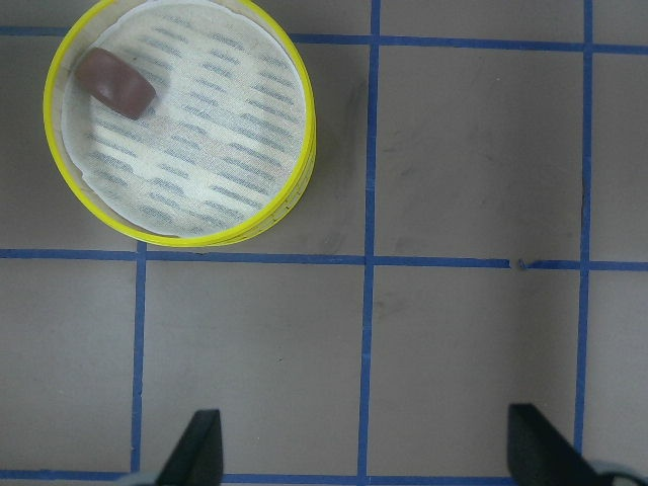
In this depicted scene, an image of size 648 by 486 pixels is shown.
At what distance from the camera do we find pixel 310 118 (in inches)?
15.36

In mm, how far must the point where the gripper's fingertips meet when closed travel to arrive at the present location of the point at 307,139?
278

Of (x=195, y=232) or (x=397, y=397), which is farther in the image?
(x=397, y=397)

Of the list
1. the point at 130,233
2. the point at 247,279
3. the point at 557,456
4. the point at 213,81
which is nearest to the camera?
the point at 557,456

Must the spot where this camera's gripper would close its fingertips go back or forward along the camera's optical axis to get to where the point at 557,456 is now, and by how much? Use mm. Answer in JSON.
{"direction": "back", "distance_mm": 46}

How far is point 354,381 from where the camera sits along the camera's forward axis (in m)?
0.506

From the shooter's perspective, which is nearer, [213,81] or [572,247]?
[213,81]

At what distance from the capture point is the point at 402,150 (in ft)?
1.658

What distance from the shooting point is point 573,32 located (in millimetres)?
508

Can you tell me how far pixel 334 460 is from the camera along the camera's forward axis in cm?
50.6

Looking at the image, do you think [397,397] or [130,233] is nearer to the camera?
[130,233]

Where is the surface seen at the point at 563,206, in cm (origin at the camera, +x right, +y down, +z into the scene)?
(25.4, -3.7, 50.9)

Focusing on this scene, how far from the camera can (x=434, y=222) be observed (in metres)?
0.507

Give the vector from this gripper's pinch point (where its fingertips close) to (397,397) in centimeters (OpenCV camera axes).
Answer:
(6.2, 11.1, 34.7)

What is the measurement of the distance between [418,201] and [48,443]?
475 mm

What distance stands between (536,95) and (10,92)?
1.847ft

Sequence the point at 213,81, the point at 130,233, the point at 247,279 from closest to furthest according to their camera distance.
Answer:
1. the point at 130,233
2. the point at 213,81
3. the point at 247,279

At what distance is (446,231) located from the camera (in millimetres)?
508

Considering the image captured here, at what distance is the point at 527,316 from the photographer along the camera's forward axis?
0.511 m

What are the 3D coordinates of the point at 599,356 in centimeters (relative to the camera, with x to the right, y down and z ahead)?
(29.7, 12.9, 51.4)

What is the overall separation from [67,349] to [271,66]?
36.4 centimetres

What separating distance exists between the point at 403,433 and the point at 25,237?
17.94 inches

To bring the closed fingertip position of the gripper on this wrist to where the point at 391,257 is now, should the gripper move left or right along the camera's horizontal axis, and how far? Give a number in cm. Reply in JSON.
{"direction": "right", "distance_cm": 5.5}

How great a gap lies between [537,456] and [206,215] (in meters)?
0.347

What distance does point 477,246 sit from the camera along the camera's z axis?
0.509 m

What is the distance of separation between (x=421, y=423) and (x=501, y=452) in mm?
94

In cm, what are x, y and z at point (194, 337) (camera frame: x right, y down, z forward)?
(-14.5, 10.5, 50.0)
